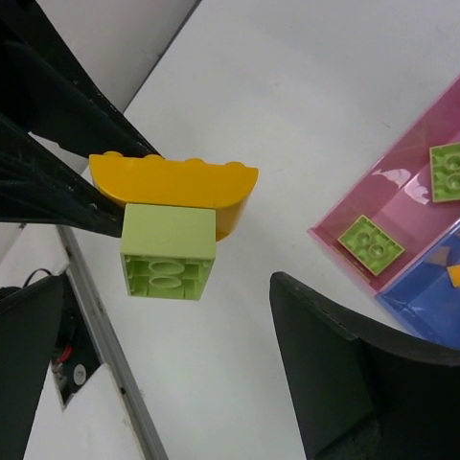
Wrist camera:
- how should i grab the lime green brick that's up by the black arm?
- gently, by its opposite sides
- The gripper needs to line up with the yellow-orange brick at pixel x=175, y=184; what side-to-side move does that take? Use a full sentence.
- Relative to the jaws, the side-to-side position of the yellow-orange brick at pixel x=175, y=184 is 0.4 centimetres right.
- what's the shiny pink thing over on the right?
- an open tray or bin
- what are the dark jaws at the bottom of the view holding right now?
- nothing, they're open
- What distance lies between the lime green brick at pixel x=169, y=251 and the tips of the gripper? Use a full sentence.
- The distance from the fingertips to the lime green brick at pixel x=169, y=251 is 2.6 centimetres.
